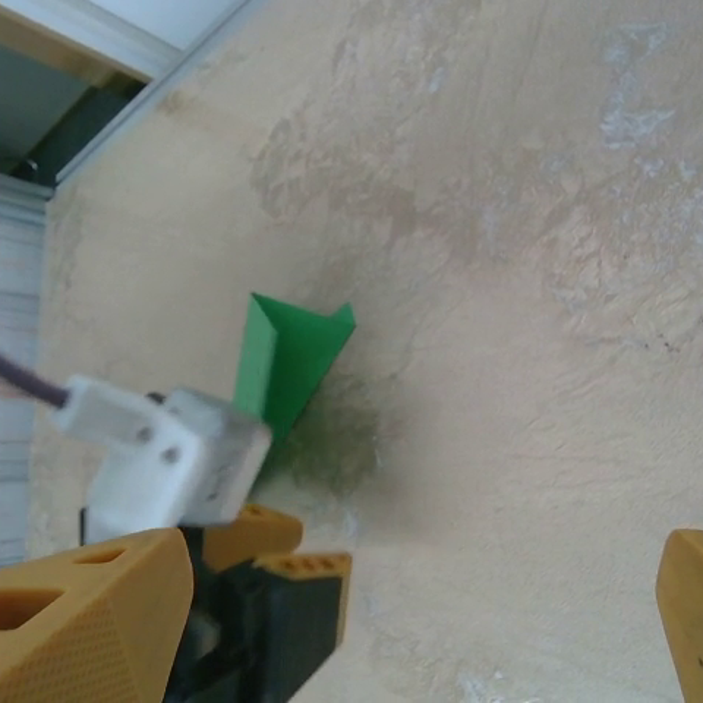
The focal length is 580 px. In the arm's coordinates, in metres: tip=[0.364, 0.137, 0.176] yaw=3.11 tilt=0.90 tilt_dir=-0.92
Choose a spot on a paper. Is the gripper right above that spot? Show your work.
Paper: at (290, 366)
Spot straight below the gripper: (695, 500)
Gap right in the picture ≈ -0.217 m
Gap up in the picture ≈ 0.070 m
Picture right, in the arm's axes = (cos(yaw), sin(yaw)) = (cos(3.11), sin(3.11)) = (-1.000, 0.032)
Picture up, in the arm's axes = (-sin(yaw), cos(yaw)) = (-0.032, -1.000)
Move = gap right × picture right + gap up × picture up = -0.217 × (-1.000, 0.032) + 0.070 × (-0.032, -1.000) = (0.215, -0.077) m
Goal = tip + move = (0.364, 0.137) + (0.215, -0.077) = (0.579, 0.060) m
Distance to move = √(0.215² + (-0.077)²) = 0.228 m
Lined up (within 0.02 m)? 0.228 ≥ 0.02, so no
